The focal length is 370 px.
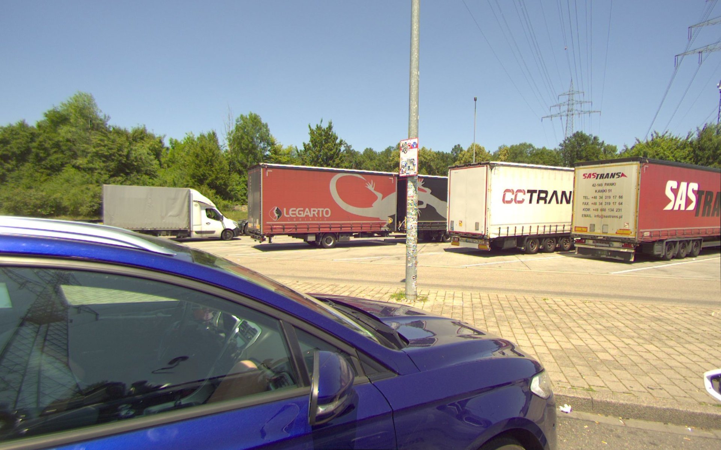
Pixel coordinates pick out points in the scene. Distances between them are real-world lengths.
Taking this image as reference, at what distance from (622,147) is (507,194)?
3163 centimetres

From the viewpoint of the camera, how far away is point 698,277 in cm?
1102

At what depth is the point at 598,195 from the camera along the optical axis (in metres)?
15.4

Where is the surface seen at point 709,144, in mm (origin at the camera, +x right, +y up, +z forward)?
(33347, 7732, 35662)

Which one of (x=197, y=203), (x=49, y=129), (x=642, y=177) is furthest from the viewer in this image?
(x=49, y=129)

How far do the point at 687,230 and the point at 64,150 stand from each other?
55.7m

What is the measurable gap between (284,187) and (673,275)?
1515 centimetres

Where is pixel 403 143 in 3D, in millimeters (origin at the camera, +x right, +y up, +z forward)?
(705, 1417, 6457)

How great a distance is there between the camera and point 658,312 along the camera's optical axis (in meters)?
5.77

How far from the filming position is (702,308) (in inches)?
237

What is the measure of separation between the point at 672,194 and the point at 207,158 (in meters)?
36.0

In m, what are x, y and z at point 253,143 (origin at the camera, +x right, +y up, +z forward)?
(-13.97, 10.29, 47.04)

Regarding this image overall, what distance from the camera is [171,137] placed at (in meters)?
44.2

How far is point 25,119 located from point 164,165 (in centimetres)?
1903

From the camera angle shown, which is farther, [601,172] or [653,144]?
[653,144]

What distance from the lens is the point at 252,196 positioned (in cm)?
1794

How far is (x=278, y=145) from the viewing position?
143 feet

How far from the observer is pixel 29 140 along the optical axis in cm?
3924

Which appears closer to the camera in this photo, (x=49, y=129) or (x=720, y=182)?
(x=720, y=182)

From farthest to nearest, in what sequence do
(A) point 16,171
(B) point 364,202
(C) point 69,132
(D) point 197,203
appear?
1. (C) point 69,132
2. (A) point 16,171
3. (D) point 197,203
4. (B) point 364,202

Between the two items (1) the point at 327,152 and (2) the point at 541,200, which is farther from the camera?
(1) the point at 327,152

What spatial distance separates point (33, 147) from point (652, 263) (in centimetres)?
5122

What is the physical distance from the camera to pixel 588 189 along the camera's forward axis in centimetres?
1569
